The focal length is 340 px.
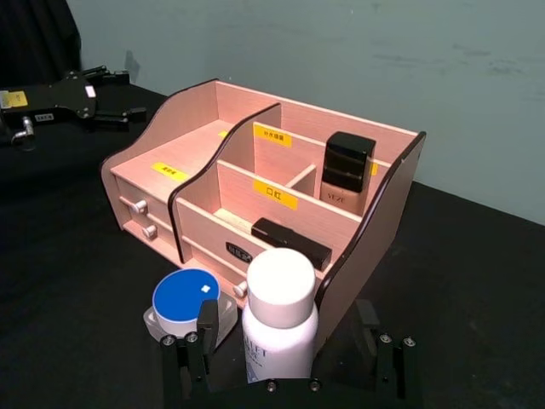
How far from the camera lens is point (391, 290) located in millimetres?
338

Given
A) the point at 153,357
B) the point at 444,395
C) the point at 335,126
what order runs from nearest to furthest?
the point at 444,395, the point at 153,357, the point at 335,126

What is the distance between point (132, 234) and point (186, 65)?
44.8cm

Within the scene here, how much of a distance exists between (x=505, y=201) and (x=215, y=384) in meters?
0.429

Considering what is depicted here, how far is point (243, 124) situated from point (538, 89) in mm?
330

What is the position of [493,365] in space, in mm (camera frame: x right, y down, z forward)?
(185, 133, 276)

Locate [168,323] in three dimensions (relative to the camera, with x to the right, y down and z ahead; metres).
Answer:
(-0.076, 0.089, 0.250)

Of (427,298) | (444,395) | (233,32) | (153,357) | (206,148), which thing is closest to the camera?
(444,395)

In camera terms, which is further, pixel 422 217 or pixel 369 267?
pixel 422 217

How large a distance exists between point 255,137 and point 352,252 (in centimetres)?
18.2

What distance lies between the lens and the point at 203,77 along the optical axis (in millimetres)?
693

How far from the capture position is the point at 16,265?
1.190ft

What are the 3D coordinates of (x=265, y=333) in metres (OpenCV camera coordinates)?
(-0.003, 0.067, 0.173)

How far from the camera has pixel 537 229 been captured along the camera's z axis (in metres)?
0.409

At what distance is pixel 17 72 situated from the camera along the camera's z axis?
0.886 meters

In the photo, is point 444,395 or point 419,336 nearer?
point 444,395

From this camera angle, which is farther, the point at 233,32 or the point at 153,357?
the point at 233,32

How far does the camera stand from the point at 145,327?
0.304 meters

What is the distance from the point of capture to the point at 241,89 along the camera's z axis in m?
0.422

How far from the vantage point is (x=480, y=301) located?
326 millimetres

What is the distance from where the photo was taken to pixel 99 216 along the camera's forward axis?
1.412ft

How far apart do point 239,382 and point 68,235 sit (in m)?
0.276

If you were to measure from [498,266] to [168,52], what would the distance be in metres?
0.713
